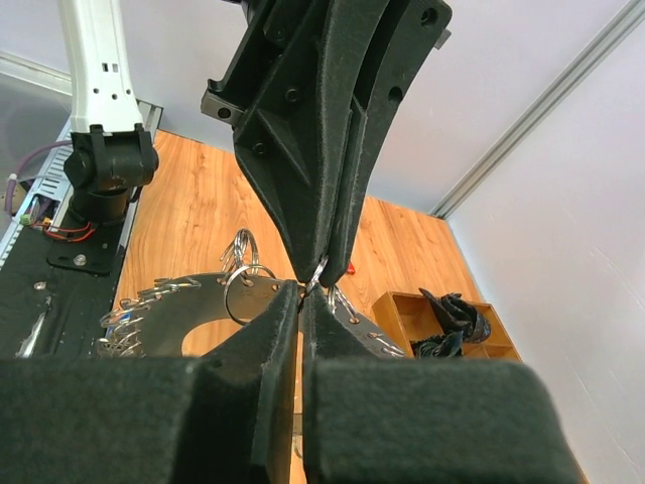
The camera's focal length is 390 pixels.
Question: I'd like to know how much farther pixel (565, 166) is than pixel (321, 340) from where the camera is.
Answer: 0.693 meters

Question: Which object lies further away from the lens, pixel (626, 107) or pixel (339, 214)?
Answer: pixel (626, 107)

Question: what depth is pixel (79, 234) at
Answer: 0.497 meters

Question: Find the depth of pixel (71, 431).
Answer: 0.030 meters

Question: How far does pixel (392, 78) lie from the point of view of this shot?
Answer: 0.156 meters

